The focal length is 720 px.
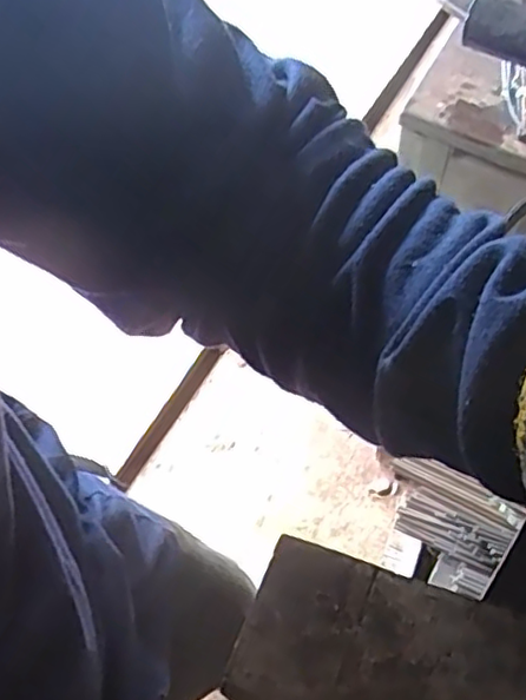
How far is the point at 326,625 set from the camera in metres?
0.206

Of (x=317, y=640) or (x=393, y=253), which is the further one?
(x=393, y=253)

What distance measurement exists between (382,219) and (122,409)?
51.1cm

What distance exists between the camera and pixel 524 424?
174mm

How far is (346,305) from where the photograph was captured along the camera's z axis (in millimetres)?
230

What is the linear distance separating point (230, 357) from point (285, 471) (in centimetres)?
27.3

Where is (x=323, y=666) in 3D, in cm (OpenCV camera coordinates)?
(1.7, 9.0, 20.1)

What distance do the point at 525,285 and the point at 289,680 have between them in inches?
5.02

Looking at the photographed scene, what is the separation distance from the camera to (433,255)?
0.224 meters

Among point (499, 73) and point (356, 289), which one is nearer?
point (356, 289)

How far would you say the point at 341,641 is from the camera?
0.203 meters

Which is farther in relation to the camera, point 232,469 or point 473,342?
point 232,469

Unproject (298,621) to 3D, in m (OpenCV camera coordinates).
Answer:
(0.011, 0.080, 0.208)

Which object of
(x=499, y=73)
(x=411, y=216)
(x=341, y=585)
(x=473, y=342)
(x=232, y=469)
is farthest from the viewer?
(x=232, y=469)

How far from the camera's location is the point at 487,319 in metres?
0.186

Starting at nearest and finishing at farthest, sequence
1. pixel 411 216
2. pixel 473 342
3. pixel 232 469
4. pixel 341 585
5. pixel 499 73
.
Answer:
pixel 473 342
pixel 341 585
pixel 411 216
pixel 499 73
pixel 232 469

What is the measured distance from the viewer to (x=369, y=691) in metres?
0.196

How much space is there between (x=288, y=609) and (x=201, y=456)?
116.9 centimetres

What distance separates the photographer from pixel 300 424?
4.434ft

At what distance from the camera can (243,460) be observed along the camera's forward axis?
1.346 metres

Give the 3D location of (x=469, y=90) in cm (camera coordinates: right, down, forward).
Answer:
(31.1, -38.8, 107.3)

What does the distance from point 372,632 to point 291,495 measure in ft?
3.627

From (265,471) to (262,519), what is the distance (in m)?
0.088
